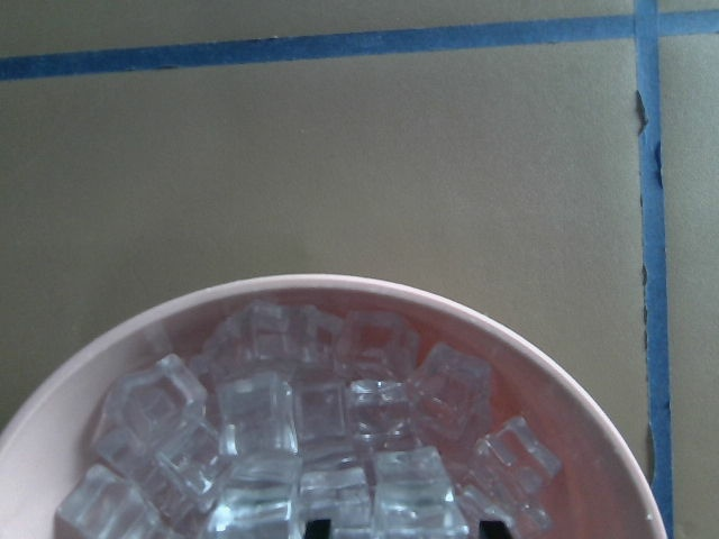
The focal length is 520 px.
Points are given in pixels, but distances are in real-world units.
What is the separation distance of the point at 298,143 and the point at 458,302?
0.337 ft

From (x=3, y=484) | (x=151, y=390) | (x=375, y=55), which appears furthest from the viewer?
(x=375, y=55)

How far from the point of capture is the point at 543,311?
23.7 cm

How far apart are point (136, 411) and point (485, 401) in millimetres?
122

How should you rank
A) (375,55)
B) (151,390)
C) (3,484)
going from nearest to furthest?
1. (3,484)
2. (151,390)
3. (375,55)

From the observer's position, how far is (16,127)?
0.23 meters

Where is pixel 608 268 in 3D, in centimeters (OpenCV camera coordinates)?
(11.3, 0.1, 23.6)

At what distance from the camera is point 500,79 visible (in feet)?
0.76

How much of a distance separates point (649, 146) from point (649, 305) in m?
0.07

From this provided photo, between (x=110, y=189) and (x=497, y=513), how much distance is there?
0.21 metres

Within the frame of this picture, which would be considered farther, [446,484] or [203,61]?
[203,61]

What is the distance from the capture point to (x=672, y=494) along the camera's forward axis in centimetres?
24.2

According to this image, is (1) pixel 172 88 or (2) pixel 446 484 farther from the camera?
(1) pixel 172 88

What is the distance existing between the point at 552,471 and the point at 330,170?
15.1 centimetres

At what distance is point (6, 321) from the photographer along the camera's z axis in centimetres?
23.8

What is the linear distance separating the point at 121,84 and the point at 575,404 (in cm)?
22.4

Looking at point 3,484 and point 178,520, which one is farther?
point 178,520

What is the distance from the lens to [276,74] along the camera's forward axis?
0.762 feet

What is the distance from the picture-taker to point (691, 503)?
0.24 metres

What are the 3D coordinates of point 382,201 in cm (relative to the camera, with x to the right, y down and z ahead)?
(1.0, -3.0, 23.5)

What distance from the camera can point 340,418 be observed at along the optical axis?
18.5cm

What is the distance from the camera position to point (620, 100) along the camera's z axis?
232mm

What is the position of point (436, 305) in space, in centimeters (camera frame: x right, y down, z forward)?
(2.0, 1.0, 13.7)
